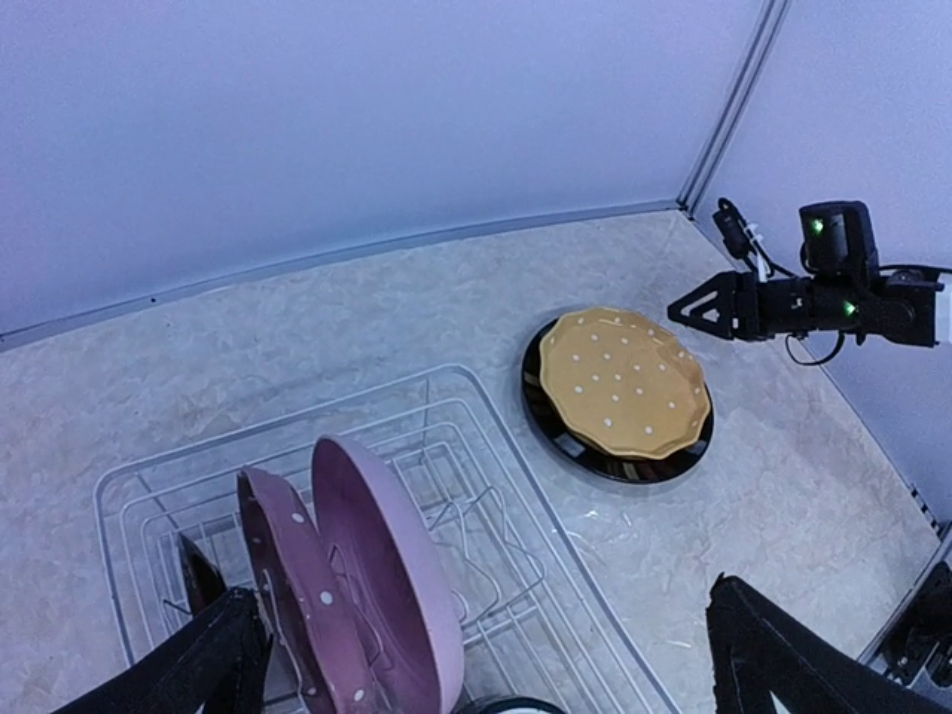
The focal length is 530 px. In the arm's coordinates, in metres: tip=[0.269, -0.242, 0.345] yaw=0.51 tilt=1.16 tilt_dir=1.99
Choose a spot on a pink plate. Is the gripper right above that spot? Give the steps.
Pink plate: pixel (424, 646)
Going straight down, the gripper lands at: (404, 695)
Gap right in the picture: about 0.003 m
Gap up in the picture: about 0.019 m
Picture right, in the arm's axes = (cos(yaw), sin(yaw)) = (cos(0.51), sin(0.51)) = (0.873, 0.488)
Picture up, in the arm's axes = (-sin(yaw), cos(yaw)) = (-0.488, 0.873)
Move = gap right * picture right + gap up * picture up = 0.003 * (0.873, 0.488) + 0.019 * (-0.488, 0.873) = (-0.007, 0.018) m
Goal = tip + move = (0.269, -0.242) + (-0.007, 0.018) = (0.262, -0.224) m
Distance to move = sqrt((-0.007)^2 + 0.018^2) = 0.019 m
Lined up (within 0.02 m)? 0.019 < 0.02, so yes
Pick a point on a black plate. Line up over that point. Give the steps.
Black plate: pixel (619, 469)
Going straight down, the gripper lands at: (404, 695)
Gap right in the picture: about 0.195 m
Gap up in the picture: about 0.207 m
Picture right, in the arm's axes = (cos(yaw), sin(yaw)) = (cos(0.51), sin(0.51)) = (0.873, 0.488)
Picture up, in the arm's axes = (-sin(yaw), cos(yaw)) = (-0.488, 0.873)
Move = gap right * picture right + gap up * picture up = 0.195 * (0.873, 0.488) + 0.207 * (-0.488, 0.873) = (0.069, 0.276) m
Goal = tip + move = (0.269, -0.242) + (0.069, 0.276) = (0.338, 0.034) m
Distance to move = sqrt(0.069^2 + 0.276^2) = 0.284 m
Lined up before moving (within 0.02 m)? 0.284 >= 0.02, so no
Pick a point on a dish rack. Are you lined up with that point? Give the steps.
Dish rack: pixel (543, 635)
Going straight down, the gripper lands at: (404, 695)
Gap right in the picture: about 0.117 m
Gap up in the picture: about 0.055 m
Picture right, in the arm's axes = (cos(yaw), sin(yaw)) = (cos(0.51), sin(0.51)) = (0.873, 0.488)
Picture up, in the arm's axes = (-sin(yaw), cos(yaw)) = (-0.488, 0.873)
Move = gap right * picture right + gap up * picture up = 0.117 * (0.873, 0.488) + 0.055 * (-0.488, 0.873) = (0.075, 0.105) m
Goal = tip + move = (0.269, -0.242) + (0.075, 0.105) = (0.344, -0.137) m
Distance to move = sqrt(0.075^2 + 0.105^2) = 0.129 m
Lined up (within 0.02 m)? 0.129 >= 0.02, so no
